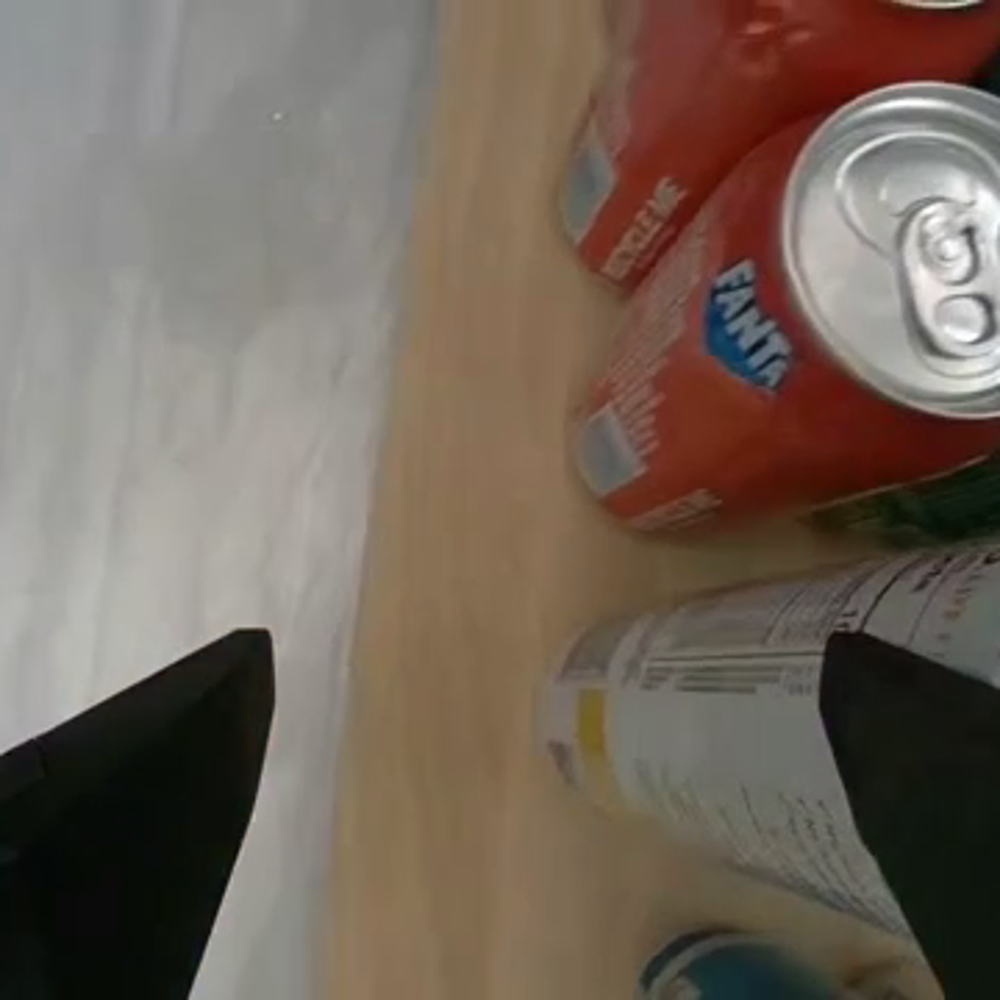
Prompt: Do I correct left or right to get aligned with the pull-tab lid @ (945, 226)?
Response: right

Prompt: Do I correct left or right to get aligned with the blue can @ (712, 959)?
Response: right

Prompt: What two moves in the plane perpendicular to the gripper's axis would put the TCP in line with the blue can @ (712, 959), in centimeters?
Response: 5 to the right / 12 down

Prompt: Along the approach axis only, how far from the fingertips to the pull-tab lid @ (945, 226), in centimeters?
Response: 5

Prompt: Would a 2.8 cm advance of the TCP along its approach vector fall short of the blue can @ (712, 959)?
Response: Yes.

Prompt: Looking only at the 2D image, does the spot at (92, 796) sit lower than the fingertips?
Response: Yes.

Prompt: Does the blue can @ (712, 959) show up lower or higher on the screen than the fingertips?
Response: Lower.

